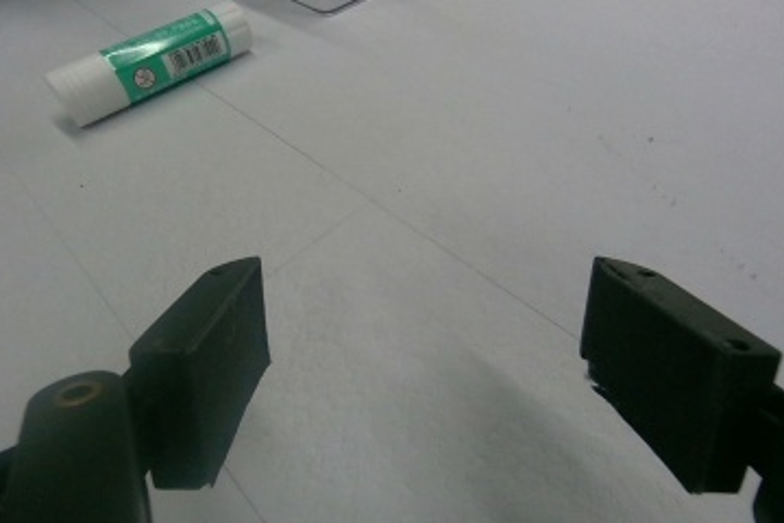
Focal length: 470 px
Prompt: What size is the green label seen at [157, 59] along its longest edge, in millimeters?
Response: 54

